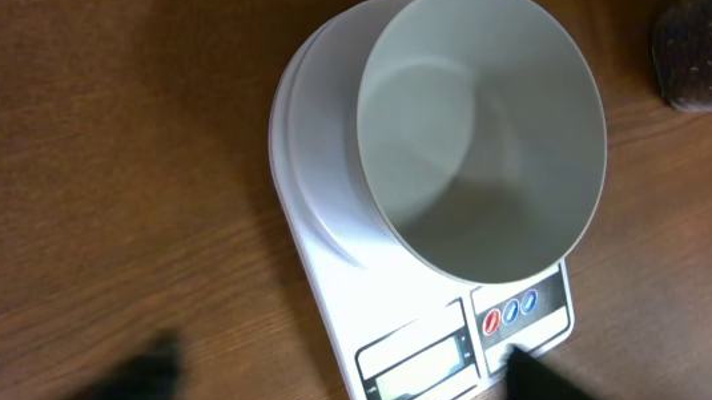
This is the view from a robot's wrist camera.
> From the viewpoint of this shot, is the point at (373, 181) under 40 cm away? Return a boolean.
True
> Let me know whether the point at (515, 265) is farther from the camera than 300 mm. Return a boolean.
False
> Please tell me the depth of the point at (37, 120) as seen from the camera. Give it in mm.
~186 mm
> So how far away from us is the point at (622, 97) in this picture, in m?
~0.322 m
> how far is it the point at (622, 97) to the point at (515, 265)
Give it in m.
~0.217 m
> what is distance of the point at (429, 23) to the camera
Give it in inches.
~7.4 in
